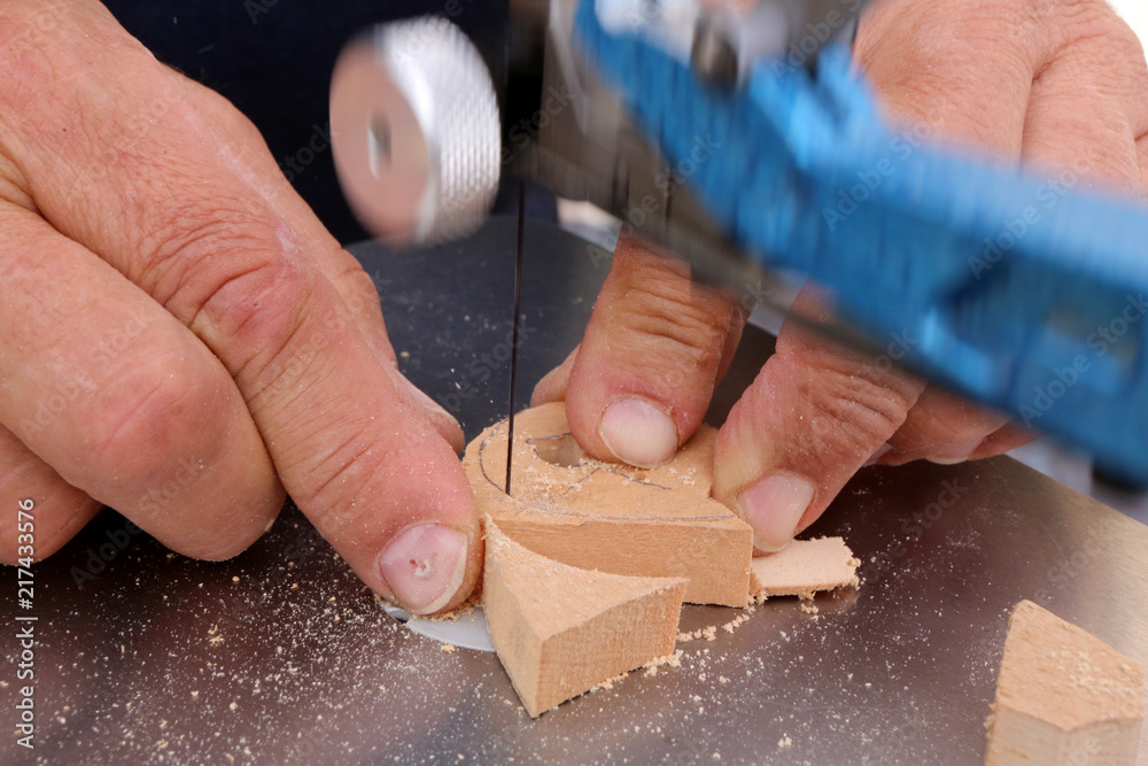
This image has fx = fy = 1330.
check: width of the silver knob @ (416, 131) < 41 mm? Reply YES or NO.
YES.
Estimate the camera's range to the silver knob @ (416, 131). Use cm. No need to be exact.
17 cm.
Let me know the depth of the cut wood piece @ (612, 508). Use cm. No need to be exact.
21 cm.
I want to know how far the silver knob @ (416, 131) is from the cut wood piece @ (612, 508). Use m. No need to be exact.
0.07 m.
